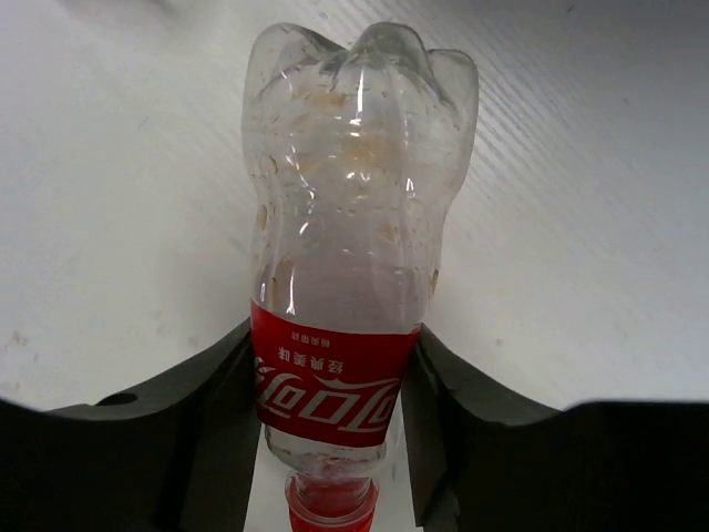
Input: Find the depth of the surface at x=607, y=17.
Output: 157 millimetres
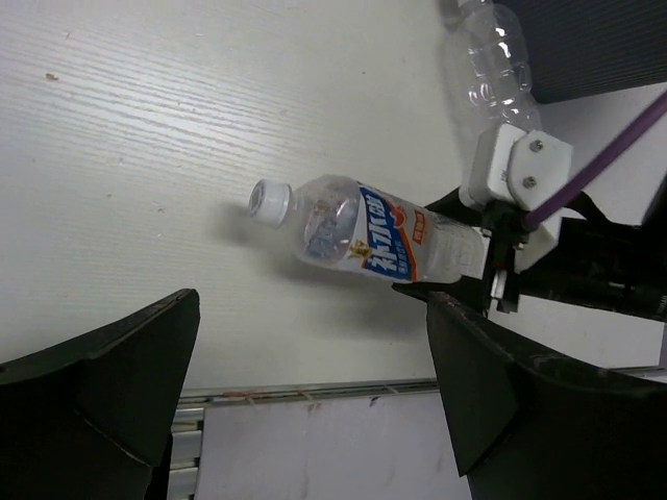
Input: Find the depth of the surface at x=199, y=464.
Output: 318 millimetres
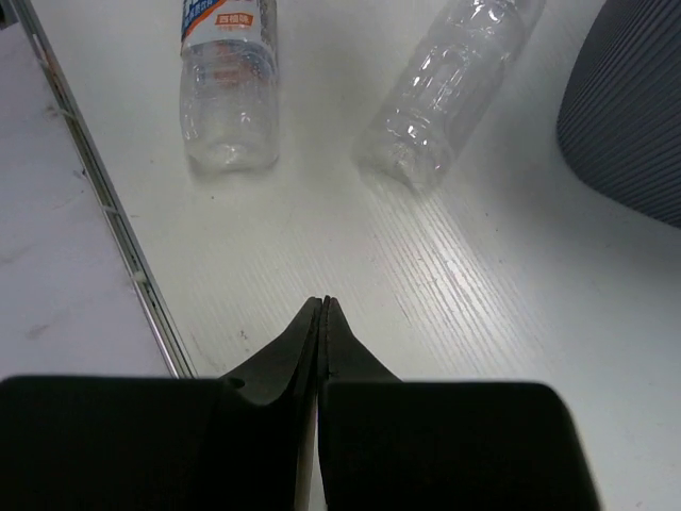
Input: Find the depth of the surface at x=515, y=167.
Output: 315 millimetres
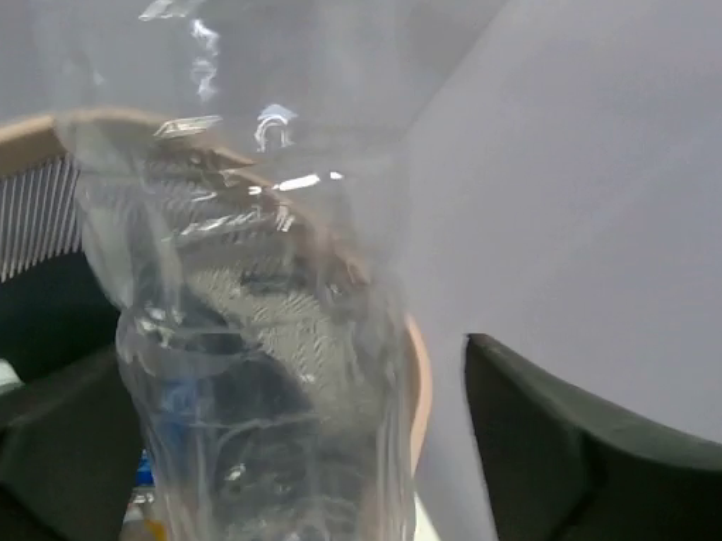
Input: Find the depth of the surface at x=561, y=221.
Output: 559 millimetres
